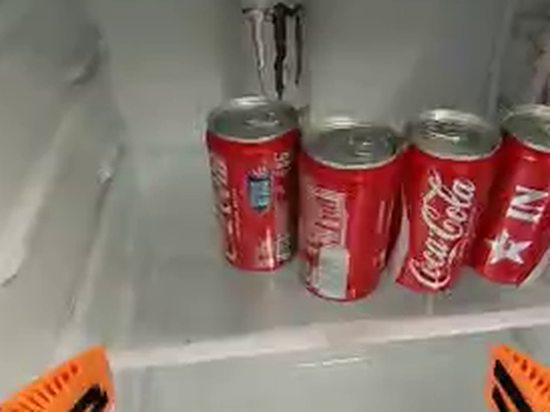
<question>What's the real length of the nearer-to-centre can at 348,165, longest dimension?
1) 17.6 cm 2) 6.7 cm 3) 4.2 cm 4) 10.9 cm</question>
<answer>4</answer>
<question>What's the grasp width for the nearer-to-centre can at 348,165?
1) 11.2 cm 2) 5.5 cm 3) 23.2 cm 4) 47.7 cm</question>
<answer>2</answer>
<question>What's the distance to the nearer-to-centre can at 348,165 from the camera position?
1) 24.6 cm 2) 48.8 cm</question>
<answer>1</answer>
